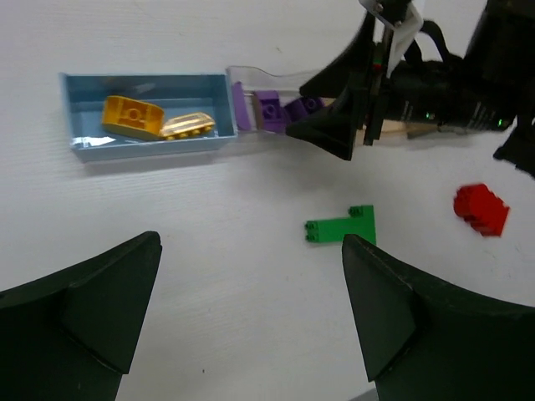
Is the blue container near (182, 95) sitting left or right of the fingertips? Left
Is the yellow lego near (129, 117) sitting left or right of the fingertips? Left
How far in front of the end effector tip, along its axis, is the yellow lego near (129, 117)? 215 mm
